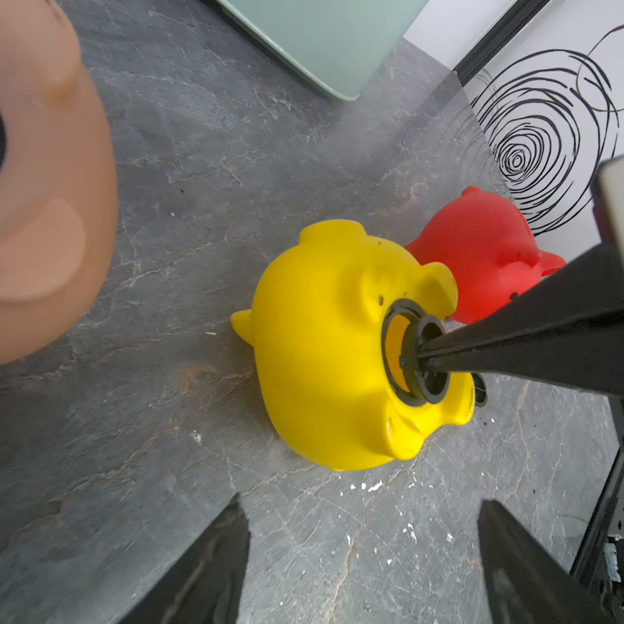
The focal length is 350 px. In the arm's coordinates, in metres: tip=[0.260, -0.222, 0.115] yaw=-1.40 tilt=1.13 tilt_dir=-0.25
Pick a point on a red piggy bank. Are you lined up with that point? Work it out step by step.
Red piggy bank: pixel (477, 237)
Where the gripper would land if it went straight down: (213, 516)
Offset right in the image ~ 0.151 m
Offset up in the image ~ 0.191 m
Image right, in the arm's axes = (cos(yaw), sin(yaw)) = (cos(-1.40), sin(-1.40)) = (0.170, -0.985)
Image up, in the arm's axes = (-sin(yaw), cos(yaw)) = (0.985, 0.170)
Move = offset right * image right + offset up * image up = 0.151 * (0.170, -0.985) + 0.191 * (0.985, 0.170) = (0.214, -0.116) m
Goal = tip + move = (0.260, -0.222) + (0.214, -0.116) = (0.474, -0.338) m
Distance to move = sqrt(0.214**2 + (-0.116)**2) = 0.243 m
Lined up (within 0.02 m)? 0.243 >= 0.02, so no
